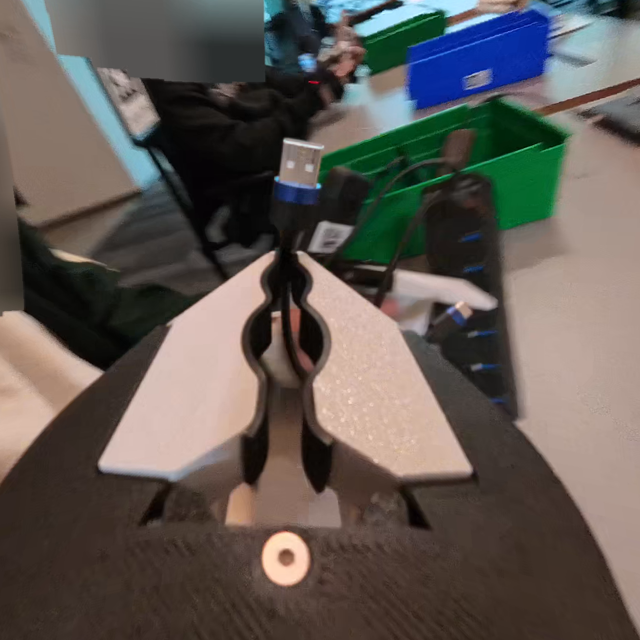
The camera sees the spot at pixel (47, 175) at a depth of 139.9 inches.
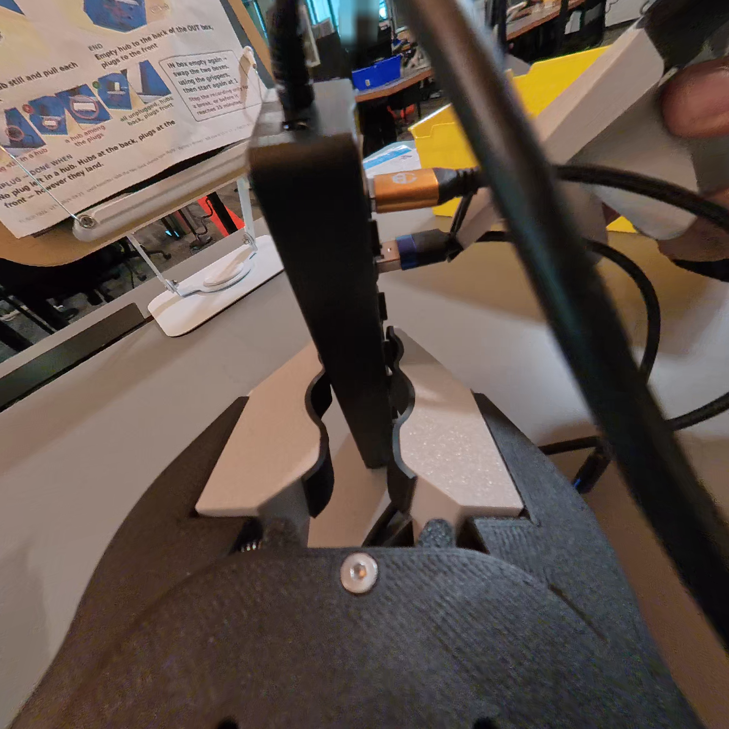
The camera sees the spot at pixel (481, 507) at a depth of 2.5 inches.
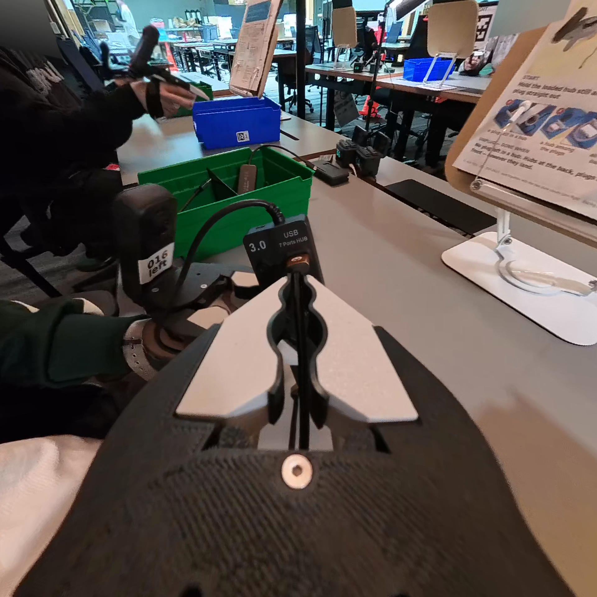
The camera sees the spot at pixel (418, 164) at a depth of 96.4 inches.
